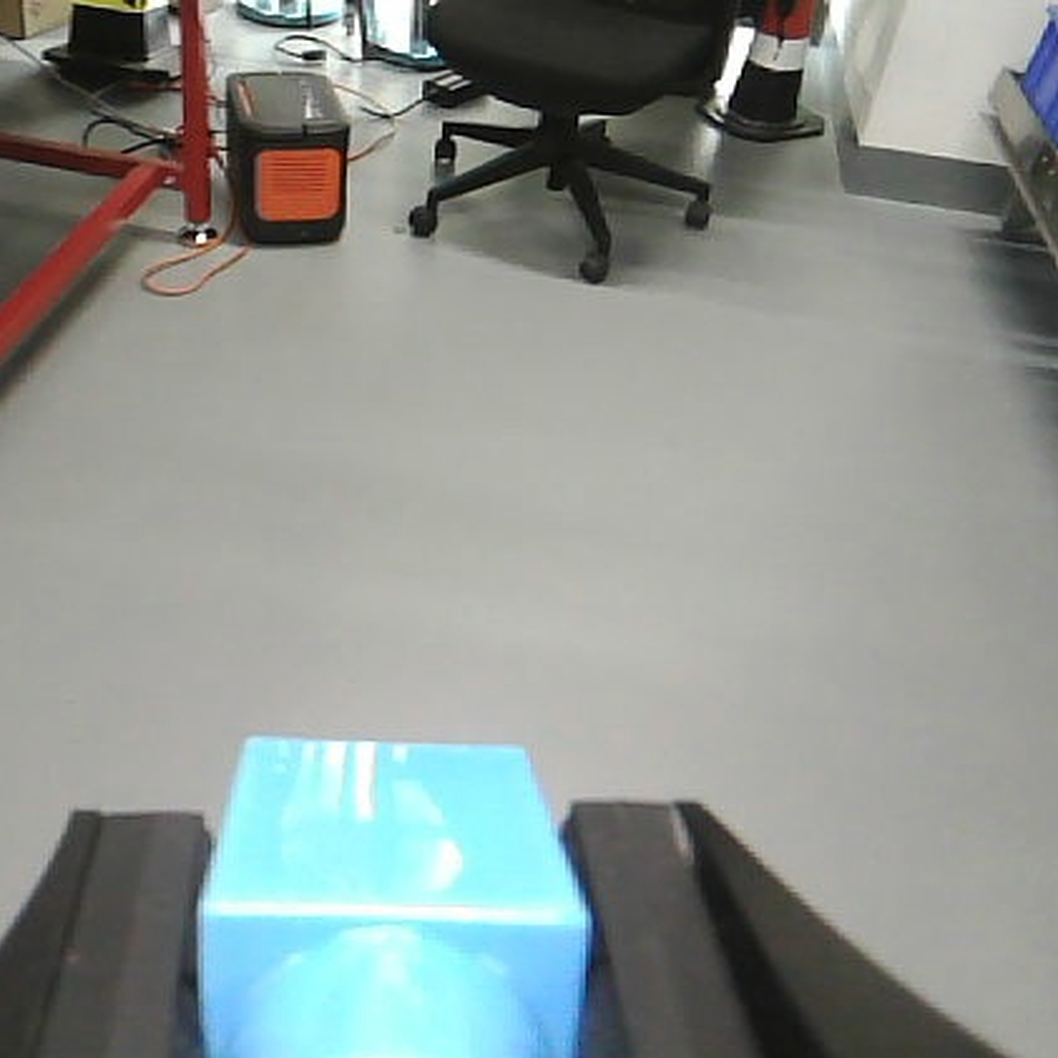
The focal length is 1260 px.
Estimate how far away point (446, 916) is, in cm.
9.7
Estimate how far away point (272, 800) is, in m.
0.109
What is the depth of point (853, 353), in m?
2.390
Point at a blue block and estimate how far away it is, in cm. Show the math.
Pixel: (395, 916)
Endpoints: (201, 970), (583, 974)
Apparent span = √((583 - 201)² + (974 - 970)²) = 382 px
Actual span ≈ 3.0 cm
Distance from the camera = focal length × actual span / apparent span = 1260 × 3.0 / 382 = 9.9 cm
